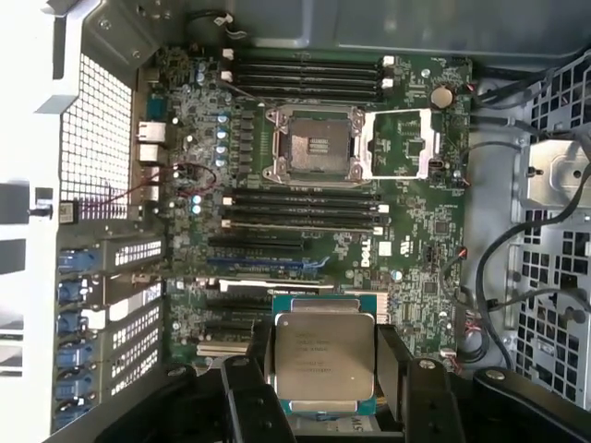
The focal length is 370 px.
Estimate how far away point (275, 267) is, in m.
0.350
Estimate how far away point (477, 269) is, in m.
0.360
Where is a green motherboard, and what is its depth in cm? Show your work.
Position in the image: (319, 184)
Edge pixels: (166, 206), (463, 210)
Span in pixels = sqrt((463 - 166)^2 + (210 - 206)^2) = 297 px
Physical span: about 28.4 cm
Distance = focal length * physical span / span in pixels = 370 * 28.4 / 297 = 35.4 cm
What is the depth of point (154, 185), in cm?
33.6
